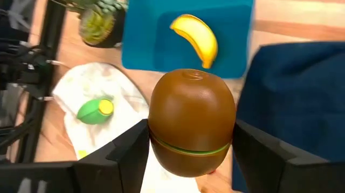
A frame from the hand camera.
Grasp planning: width of the brown kiwi near (191,129)? 4.6 cm
Can you tell how far the brown kiwi near (191,129) is from the camera? 8.4 cm
